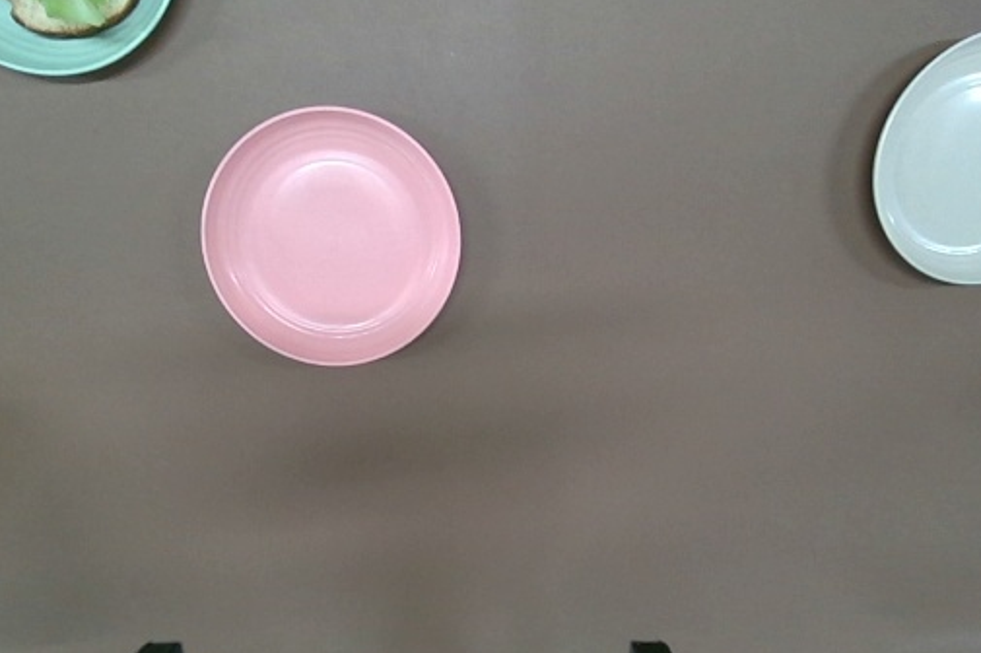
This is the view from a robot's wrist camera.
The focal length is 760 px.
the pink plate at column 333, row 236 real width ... 20 cm
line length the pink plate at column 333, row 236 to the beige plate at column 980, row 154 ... 52 cm
